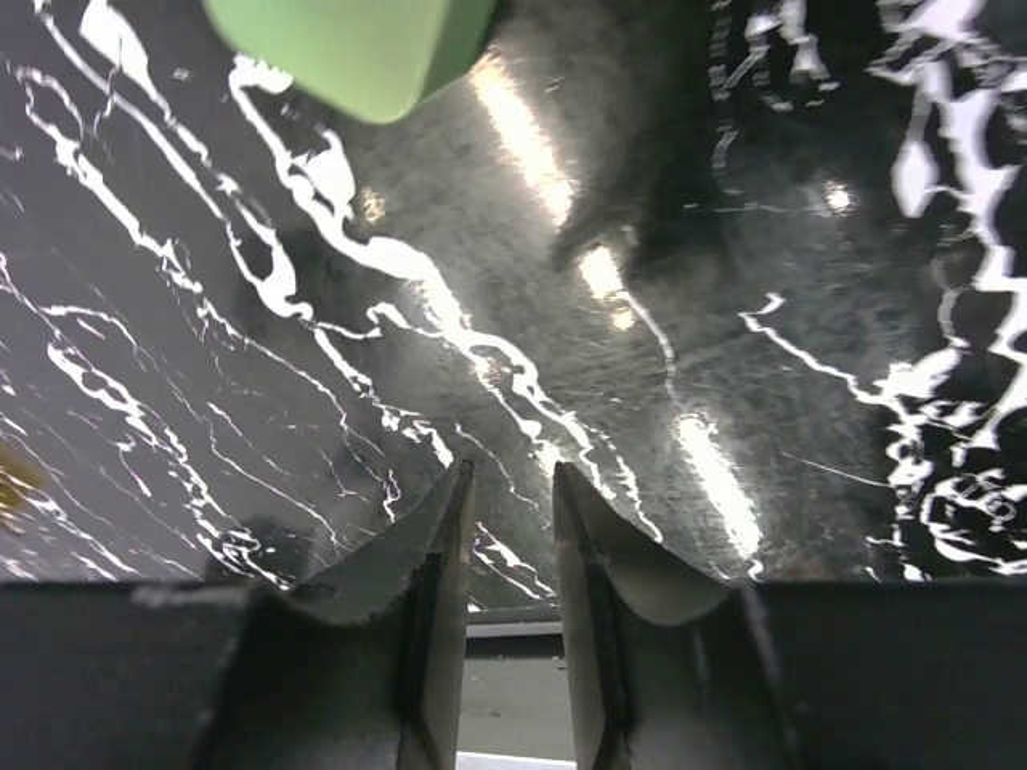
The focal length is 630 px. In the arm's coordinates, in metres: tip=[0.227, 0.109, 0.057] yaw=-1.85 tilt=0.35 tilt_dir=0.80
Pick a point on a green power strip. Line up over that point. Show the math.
Green power strip: pixel (373, 56)
Spot straight below the gripper: (564, 353)
Gap right in the picture: about -0.030 m
Gap up in the picture: about 0.084 m
Picture right, in the arm's axes = (cos(yaw), sin(yaw)) = (cos(-1.85), sin(-1.85)) = (-0.276, -0.961)
Picture up, in the arm's axes = (-sin(yaw), cos(yaw)) = (0.961, -0.276)
Move = gap right * picture right + gap up * picture up = -0.030 * (-0.276, -0.961) + 0.084 * (0.961, -0.276) = (0.089, 0.006) m
Goal = tip + move = (0.227, 0.109) + (0.089, 0.006) = (0.316, 0.115) m
Distance to move = sqrt(0.089^2 + 0.006^2) = 0.089 m
Already lined up (within 0.02 m)? 0.089 >= 0.02, so no
